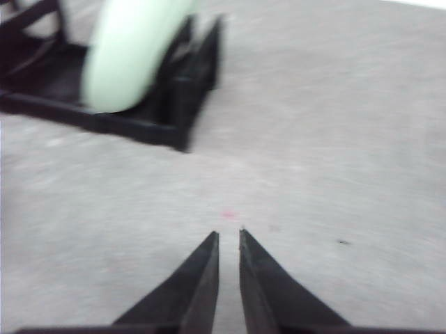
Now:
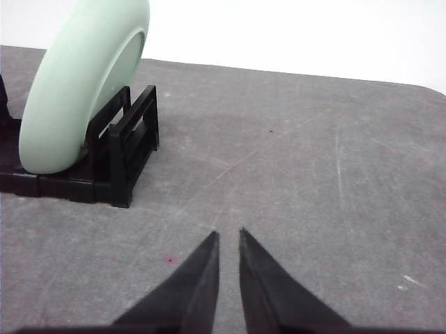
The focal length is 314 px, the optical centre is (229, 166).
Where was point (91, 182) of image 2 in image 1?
[153, 124]
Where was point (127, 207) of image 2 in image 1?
[188, 152]
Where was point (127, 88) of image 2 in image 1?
[190, 17]
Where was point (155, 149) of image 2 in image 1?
[216, 88]
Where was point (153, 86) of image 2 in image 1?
[218, 17]
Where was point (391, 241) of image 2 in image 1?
out of view
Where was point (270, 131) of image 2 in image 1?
[344, 73]
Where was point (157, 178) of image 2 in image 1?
[218, 122]
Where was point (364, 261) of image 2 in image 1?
[435, 241]
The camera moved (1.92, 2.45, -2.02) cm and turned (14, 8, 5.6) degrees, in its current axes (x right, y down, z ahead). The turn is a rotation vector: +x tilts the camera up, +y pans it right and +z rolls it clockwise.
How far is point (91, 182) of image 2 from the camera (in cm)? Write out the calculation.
In image 1: (153, 124)
Lens distortion: small
Corrected for the turn = (153, 124) rotated by (-14, -8, -5.6) degrees = (104, 211)
Disparity in y = 211 - 182 = 29 px
Pixels from centre = 211 - 166 = 45 px
Depth = (focal length * move down - pixels from centre * move ahead) / disparity = (314 * 2.45 - 45 * (-2.02)) / 29 = (769.3 - (-90.9)) / 29 = 860.2 / 29 = 29.7 cm
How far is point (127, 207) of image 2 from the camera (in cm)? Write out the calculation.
In image 1: (188, 152)
Lens distortion: small
Corrected for the turn = (188, 152) rotated by (-14, -8, -5.6) degrees = (143, 237)
Disparity in y = 237 - 207 = 30 px
Pixels from centre = 237 - 166 = 71 px
Depth = (focal length * move down - pixels from centre * move ahead) / disparity = (314 * 2.45 - 71 * (-2.02)) / 30 = (769.3 - (-143.42)) / 30 = 912.72 / 30 = 30.4 cm
